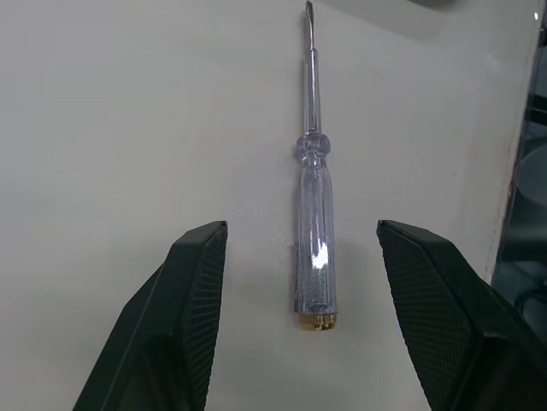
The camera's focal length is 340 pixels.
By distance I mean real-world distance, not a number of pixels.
Query: how far apart point 185,313 and point 239,150
No need to be exact. Tell me briefly.
Result: Roughly 0.08m in a straight line.
Query: In terms of distance from the camera, does point 185,313 exceed point 239,150? Write 1 for yes and 0 for no.
Result: 0
Query: distance camera point 204,51
No need to be exact. Answer in a sentence.
Result: I'd estimate 0.13m.
